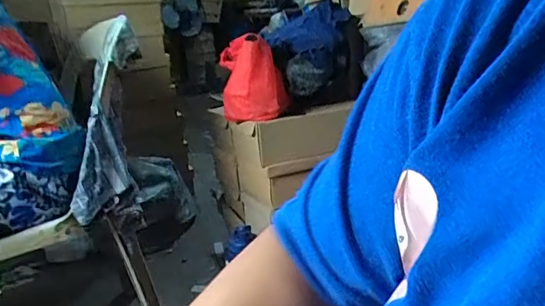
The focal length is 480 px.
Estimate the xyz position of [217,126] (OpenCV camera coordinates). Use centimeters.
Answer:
(-14.1, -6.8, 125.1)

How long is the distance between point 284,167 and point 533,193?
0.940 metres

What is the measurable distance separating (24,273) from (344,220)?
1.479 metres

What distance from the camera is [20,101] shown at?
2.907 feet

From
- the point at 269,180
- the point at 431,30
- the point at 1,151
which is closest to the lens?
the point at 431,30

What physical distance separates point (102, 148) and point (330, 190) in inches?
30.27

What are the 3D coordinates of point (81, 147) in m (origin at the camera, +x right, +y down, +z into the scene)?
(-0.390, -0.012, 0.991)

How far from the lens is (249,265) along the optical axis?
305 mm

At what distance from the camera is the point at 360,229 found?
0.258 meters

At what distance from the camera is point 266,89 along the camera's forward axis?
1.099 meters

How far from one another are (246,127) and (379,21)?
0.368m

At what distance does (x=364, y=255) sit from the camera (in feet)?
0.862

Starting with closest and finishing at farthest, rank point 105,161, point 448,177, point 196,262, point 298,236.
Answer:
point 448,177
point 298,236
point 105,161
point 196,262

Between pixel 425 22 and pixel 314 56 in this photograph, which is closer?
pixel 425 22

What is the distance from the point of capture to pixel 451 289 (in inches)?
6.49

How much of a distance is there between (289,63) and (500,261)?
3.360 feet

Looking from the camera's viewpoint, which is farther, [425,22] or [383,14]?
[383,14]

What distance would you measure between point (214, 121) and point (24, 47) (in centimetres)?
47.0

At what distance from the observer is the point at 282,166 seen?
1.093 meters

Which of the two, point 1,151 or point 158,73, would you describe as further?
point 158,73

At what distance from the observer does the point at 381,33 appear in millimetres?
1186

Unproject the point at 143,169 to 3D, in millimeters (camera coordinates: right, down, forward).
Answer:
(-418, 53, 1571)

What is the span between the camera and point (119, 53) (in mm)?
962
